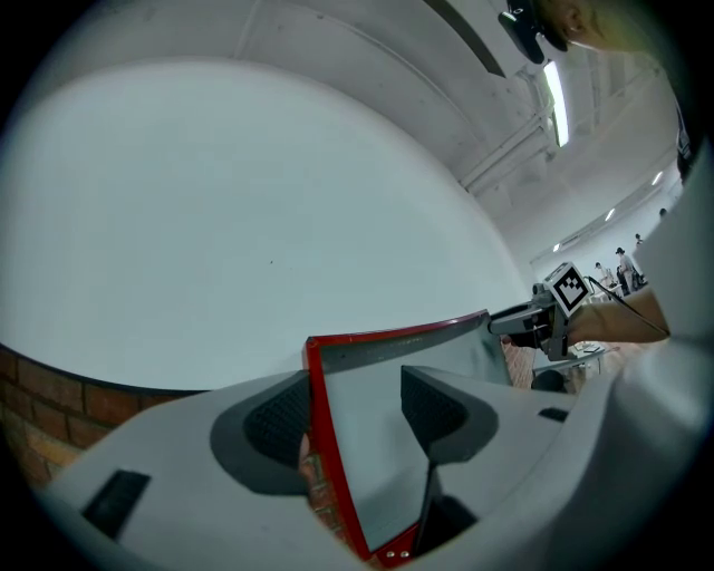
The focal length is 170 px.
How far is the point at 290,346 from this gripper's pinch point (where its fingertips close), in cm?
6.6

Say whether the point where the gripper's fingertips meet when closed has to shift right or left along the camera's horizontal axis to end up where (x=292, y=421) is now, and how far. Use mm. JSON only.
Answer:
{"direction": "left", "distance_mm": 46}

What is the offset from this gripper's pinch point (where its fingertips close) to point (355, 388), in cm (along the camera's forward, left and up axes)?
(2.9, 1.0, -4.1)

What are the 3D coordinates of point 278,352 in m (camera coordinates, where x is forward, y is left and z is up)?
(0.121, 0.063, -0.054)

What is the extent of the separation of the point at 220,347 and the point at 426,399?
143mm

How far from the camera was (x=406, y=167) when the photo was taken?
0.54 m

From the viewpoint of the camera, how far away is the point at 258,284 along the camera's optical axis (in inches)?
5.24

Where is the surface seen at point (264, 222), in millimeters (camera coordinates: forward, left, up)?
(158, 97, 66)

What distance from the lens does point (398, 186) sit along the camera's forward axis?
1.310 feet

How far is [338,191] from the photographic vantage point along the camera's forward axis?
9.75 inches

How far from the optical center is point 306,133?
0.28 meters

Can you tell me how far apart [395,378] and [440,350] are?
0.285ft

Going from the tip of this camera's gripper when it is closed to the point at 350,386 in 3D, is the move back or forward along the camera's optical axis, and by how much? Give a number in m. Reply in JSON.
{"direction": "forward", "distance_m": 0.028}

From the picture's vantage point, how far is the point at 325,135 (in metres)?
0.32

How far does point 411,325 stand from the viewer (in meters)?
0.21

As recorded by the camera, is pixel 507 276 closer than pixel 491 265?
No

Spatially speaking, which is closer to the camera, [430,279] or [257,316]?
[257,316]

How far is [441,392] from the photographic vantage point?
0.07 meters

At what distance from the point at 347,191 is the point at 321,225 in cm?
10.8

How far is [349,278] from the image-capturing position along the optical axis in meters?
0.19

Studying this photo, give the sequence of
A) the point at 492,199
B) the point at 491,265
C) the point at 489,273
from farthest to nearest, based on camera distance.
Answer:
the point at 492,199 > the point at 491,265 > the point at 489,273

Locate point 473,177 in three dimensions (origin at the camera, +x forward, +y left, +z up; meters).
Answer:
(1.449, -1.280, 1.187)

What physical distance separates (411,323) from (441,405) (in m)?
0.15

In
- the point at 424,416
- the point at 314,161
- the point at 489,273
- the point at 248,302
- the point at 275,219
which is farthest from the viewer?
the point at 489,273

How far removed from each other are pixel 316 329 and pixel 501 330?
1.007 ft

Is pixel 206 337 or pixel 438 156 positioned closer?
pixel 206 337

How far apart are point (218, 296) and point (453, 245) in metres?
0.52
